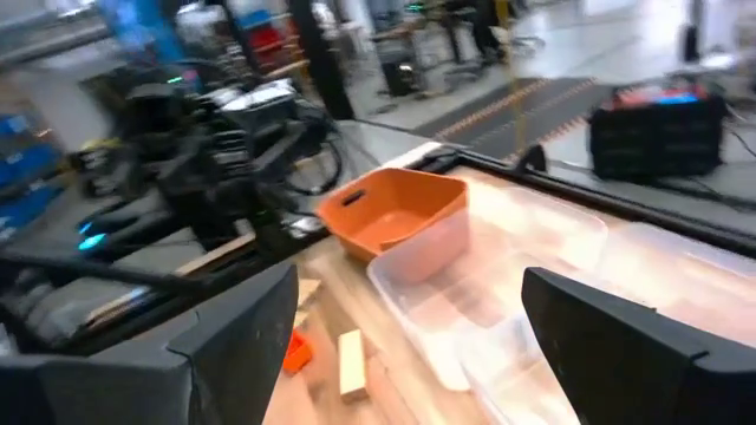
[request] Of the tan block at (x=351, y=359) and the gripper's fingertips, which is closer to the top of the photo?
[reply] the gripper's fingertips
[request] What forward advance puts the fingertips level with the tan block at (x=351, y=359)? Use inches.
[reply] 8.4
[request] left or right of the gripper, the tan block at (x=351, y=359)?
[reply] left
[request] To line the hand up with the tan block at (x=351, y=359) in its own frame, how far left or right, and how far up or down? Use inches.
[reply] 1.7 to the left, then 8.5 down
